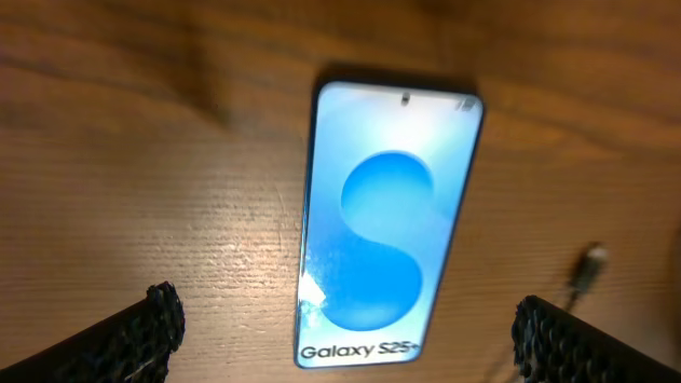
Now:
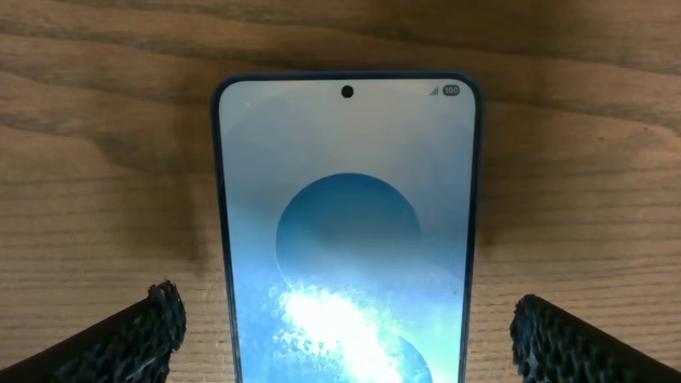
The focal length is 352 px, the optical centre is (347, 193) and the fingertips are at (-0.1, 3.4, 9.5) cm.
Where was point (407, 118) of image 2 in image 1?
[439, 119]
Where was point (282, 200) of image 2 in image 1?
[351, 164]
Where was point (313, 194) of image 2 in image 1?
[374, 163]
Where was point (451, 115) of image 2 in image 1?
[465, 121]
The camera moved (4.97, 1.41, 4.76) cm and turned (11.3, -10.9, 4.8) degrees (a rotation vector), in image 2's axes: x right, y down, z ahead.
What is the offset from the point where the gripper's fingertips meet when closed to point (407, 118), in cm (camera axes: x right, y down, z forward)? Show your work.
Match in image 1: (439, 119)
Lens distortion: small
With the camera's turn undone = (439, 119) rotated by (-11.3, 10.9, -4.8) degrees = (508, 176)
Disparity in x = 508 − 407 = 101 px
Pixels from centre = 508 − 347 = 161 px
Depth = (focal length × move right − pixels from centre × move ahead) ÷ disparity = (352 × 4.97 − 161 × 4.76) ÷ 101 = (1749.44 − 766.36) ÷ 101 = 983.08 ÷ 101 = 9.7 cm
Right of the camera = (x − centre x) × depth ÷ focal length = (407 − 347) × 9.7 ÷ 352 = 1.7 cm
Down from the camera = (y − centre y) × depth ÷ focal length = (118 − 193) × 9.7 ÷ 352 = -2.1 cm
Offset = (right, down, depth) − fingertips = (1.7, -2.1, 9.7) − (-0.1, 3.4, 9.5) = (1.8, -5.5, 0.2) cm
Between the fingers? no
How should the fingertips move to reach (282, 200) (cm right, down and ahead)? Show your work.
Match in image 1: (351, 164)
Lens distortion: small
With the camera's turn undone = (351, 164) rotated by (-11.3, 10.9, -4.8) degrees = (420, 231)
Disparity in x = 420 − 282 = 138 px
Pixels from centre = 420 − 347 = 73 px
Depth = (focal length × move right − pixels from centre × move ahead) ÷ disparity = (352 × 4.97 − 73 × 4.76) ÷ 138 = (1749.44 − 347.48) ÷ 138 = 1401.96 ÷ 138 = 10.2 cm
Right of the camera = (x − centre x) × depth ÷ focal length = (282 − 347) × 10.2 ÷ 352 = -1.9 cm
Down from the camera = (y − centre y) × depth ÷ focal length = (200 − 193) × 10.2 ÷ 352 = 0.2 cm
Offset = (right, down, depth) − fingertips = (-1.9, 0.2, 10.2) − (-0.1, 3.4, 9.5) = (-1.8, -3.2, 0.7) cm
Between the fingers? no
